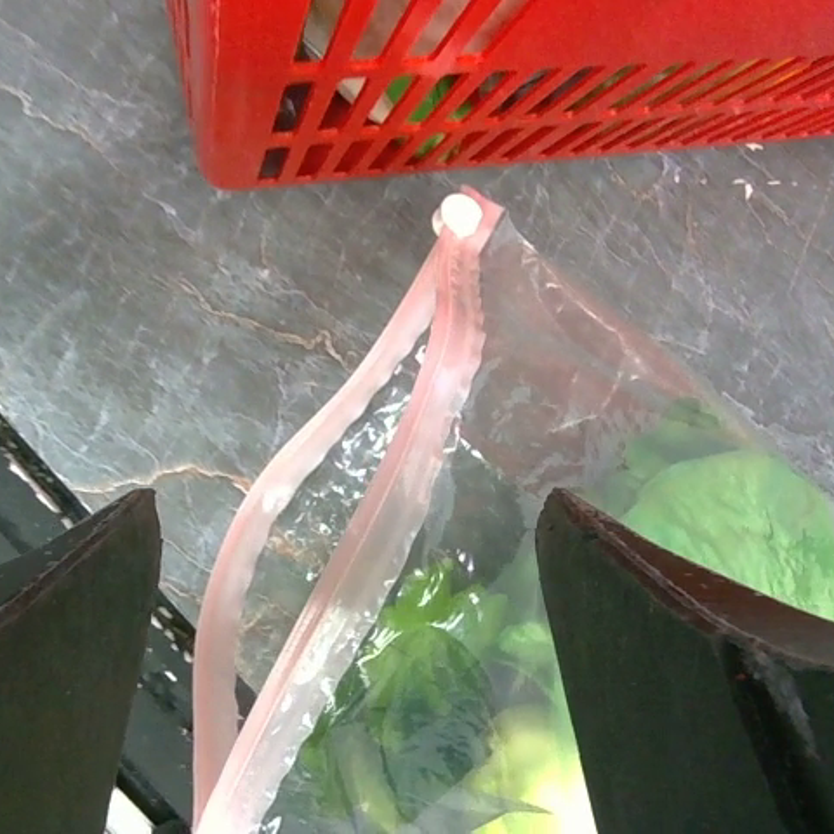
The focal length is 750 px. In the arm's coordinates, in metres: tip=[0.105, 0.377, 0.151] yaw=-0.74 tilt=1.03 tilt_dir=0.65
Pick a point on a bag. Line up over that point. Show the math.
Bag: at (403, 676)
Spot straight below the gripper: (248, 505)
Gap right in the image ≈ 0.059 m
Gap up in the image ≈ -0.065 m
Image right, in the arm's axes = (cos(yaw), sin(yaw)) = (cos(-0.74), sin(-0.74)) = (0.738, -0.674)
Image up, in the arm's axes = (-sin(yaw), cos(yaw)) = (0.674, 0.738)
Move = gap right * image right + gap up * image up = 0.059 * (0.738, -0.674) + (-0.065) * (0.674, 0.738) = (0.000, -0.088) m
New position = tip + move = (0.105, 0.377) + (0.000, -0.088) = (0.105, 0.289) m
Distance to move = sqrt(0.000^2 + (-0.088)^2) = 0.088 m
Lined up already (within 0.02 m)? 0.088 >= 0.02, so no
